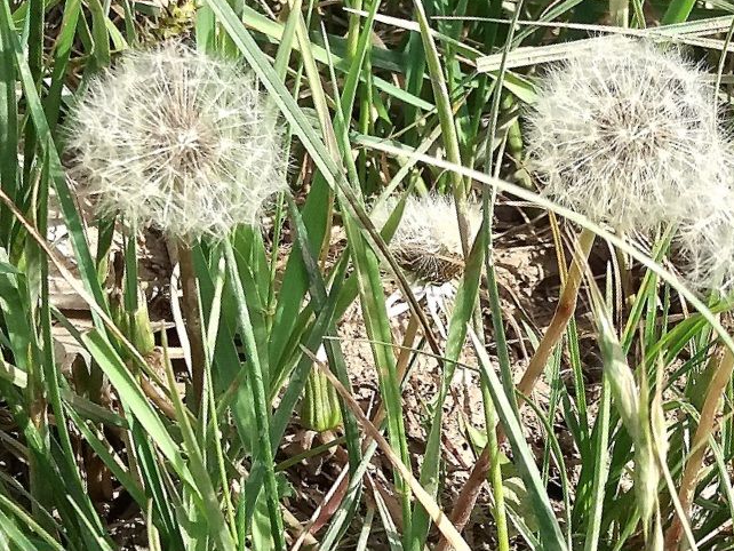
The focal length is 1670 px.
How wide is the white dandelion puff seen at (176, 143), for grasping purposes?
4.3 cm
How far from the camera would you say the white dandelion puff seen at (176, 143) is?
32.1 cm
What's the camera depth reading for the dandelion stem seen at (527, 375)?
35.6 cm
